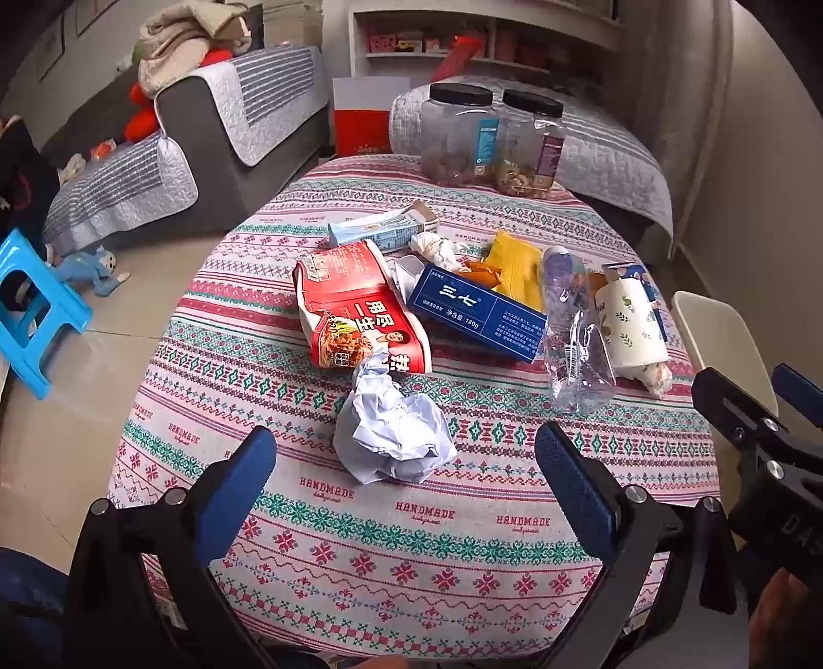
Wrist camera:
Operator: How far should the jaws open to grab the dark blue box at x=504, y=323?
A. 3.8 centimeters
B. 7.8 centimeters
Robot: A
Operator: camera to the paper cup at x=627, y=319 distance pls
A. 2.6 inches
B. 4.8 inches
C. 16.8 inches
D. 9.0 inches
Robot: D
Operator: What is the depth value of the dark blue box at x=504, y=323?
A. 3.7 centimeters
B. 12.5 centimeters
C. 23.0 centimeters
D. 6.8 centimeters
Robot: C
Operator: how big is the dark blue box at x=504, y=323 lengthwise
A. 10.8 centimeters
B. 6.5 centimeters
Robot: A
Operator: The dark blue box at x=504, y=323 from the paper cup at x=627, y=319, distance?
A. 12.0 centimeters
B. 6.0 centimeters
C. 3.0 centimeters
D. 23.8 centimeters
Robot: A
